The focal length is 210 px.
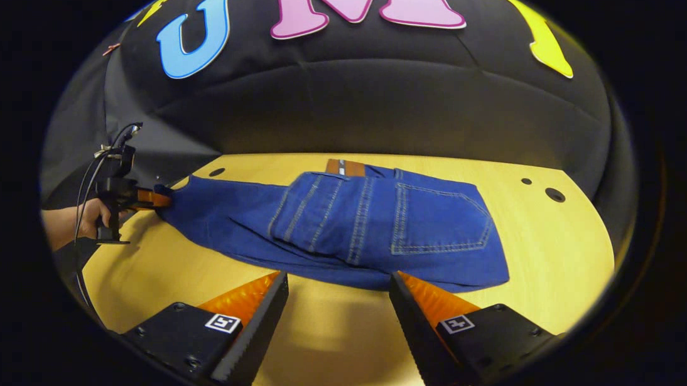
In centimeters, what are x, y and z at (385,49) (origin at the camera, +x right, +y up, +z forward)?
(7.6, 28.2, 25.9)

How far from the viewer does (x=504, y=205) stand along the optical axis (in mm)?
256

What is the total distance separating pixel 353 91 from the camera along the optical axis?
0.344 meters

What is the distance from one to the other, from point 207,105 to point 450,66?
0.597 metres

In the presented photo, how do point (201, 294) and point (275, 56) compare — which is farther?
point (275, 56)

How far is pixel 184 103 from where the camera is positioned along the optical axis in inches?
16.37

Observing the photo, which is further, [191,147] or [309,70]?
[191,147]

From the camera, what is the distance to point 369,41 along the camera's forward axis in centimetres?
25.2

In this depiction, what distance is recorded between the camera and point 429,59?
0.252 m

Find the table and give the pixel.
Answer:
(547, 243)

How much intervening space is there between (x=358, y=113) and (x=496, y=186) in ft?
1.051

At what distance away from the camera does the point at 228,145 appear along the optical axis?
21.71 inches

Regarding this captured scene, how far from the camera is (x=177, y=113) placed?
1.453ft

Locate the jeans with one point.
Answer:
(346,224)

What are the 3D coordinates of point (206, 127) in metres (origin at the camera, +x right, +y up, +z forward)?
(-0.426, 0.235, 0.494)

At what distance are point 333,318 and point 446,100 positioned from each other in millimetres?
417

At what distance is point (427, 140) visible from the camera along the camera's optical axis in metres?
0.397

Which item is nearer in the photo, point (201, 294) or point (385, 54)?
point (201, 294)

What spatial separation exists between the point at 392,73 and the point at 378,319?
0.407 metres
